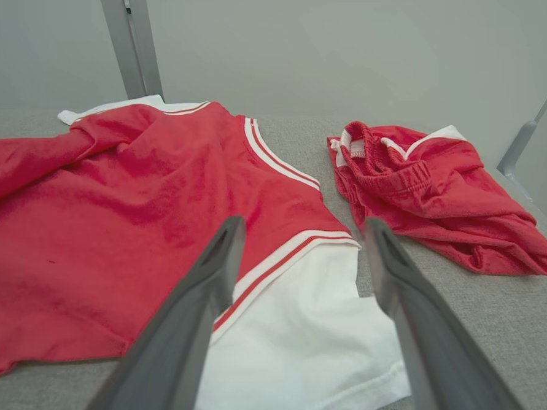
Input: What is the distance between the camera and the surface at <358, 82>? [mm] Leave out the unit.
Output: 663
Input: Work out which of the surface at <428, 306> and the surface at <12, 141> is closer to the camera.
Output: surface at <428, 306>
Input: distance from camera to the surface at <380, 142>? [mm] Leave out the unit.
Output: 286
Input: Is the surface at <220, 288> further back in the scene than the surface at <50, 187>? Reply YES or NO.
Output: NO
Input: What's the range from the camera to the surface at <342, 197>? [mm] Leave out the unit.
Output: 271
Input: what is distance between the surface at <220, 288> and the surface at <380, 142>
[mm] Leave out the unit.
Output: 250
